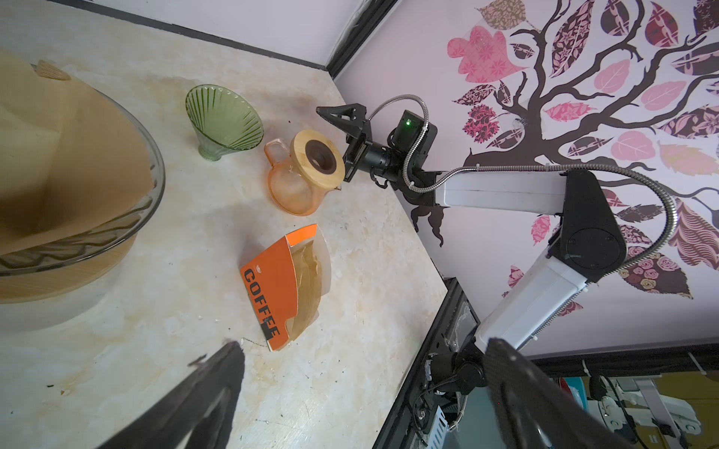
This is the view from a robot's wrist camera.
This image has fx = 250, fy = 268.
Tell me the sideways distance I'd have to cover to line up with the wooden lid at (315, 155). Answer in mm. Answer in a sentence. Answer: Relative to the jaws, the side-to-side position of the wooden lid at (315, 155) is 75 millimeters left.
Tell me the sideways distance I'd have to cover to line up with the brown paper coffee filter at (76, 178). Answer in mm. Answer in a sentence. Answer: Relative to the jaws, the side-to-side position of the brown paper coffee filter at (76, 178) is 181 millimeters left.
What vertical offset, in the gripper frame, lies between the brown paper coffee filter at (76, 178) and the gripper's approach axis, in mm? Answer in a sentence. Answer: Seen from the wrist camera, the brown paper coffee filter at (76, 178) sits off the gripper axis vertically, at 35 millimeters up.
